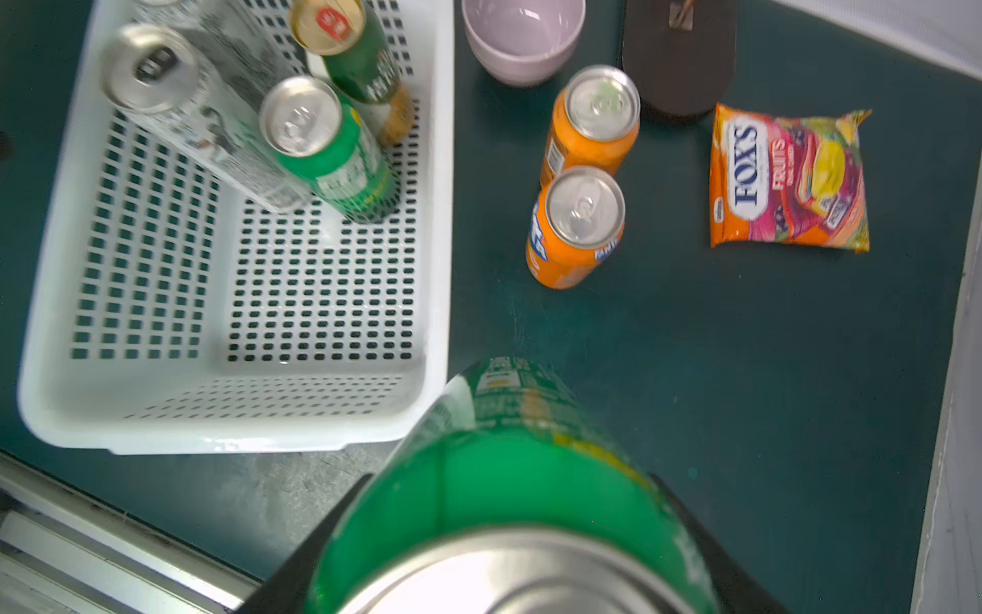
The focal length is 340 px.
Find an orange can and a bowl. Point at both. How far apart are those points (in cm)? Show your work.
Orange can: pixel (598, 103), depth ≈ 25.5 cm
Bowl: pixel (523, 35), depth ≈ 37.2 cm
Offset in the image plane ≈ 14.0 cm
Depth offset = 37.2 − 25.5 = 11.7 cm
Total distance = √(offset in the image plane² + depth offset²) = √(14.0² + 11.7²) = 18.2 cm
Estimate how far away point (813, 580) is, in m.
0.315
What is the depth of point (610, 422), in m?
0.331
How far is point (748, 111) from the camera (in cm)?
38.8
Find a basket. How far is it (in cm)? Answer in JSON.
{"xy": [226, 327], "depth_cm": 32.7}
